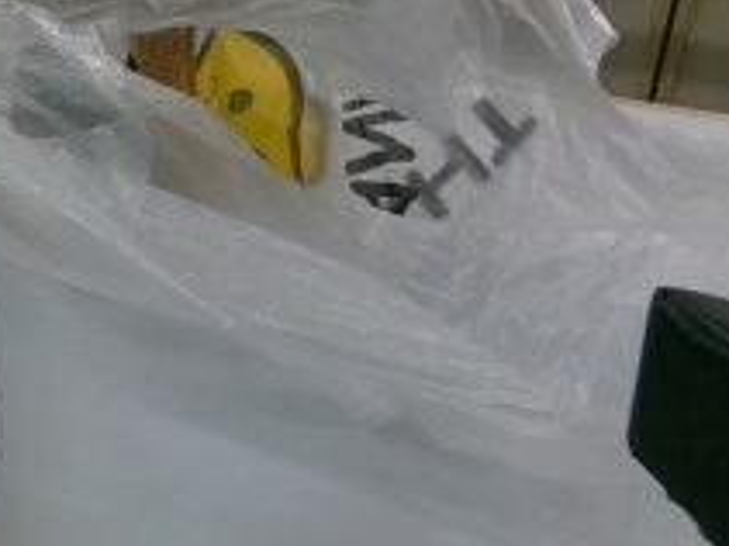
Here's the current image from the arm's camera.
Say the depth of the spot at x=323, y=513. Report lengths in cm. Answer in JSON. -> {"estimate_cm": 22}
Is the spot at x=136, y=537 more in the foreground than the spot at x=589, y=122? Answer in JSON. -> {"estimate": true}
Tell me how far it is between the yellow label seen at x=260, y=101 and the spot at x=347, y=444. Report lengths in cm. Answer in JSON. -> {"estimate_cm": 14}
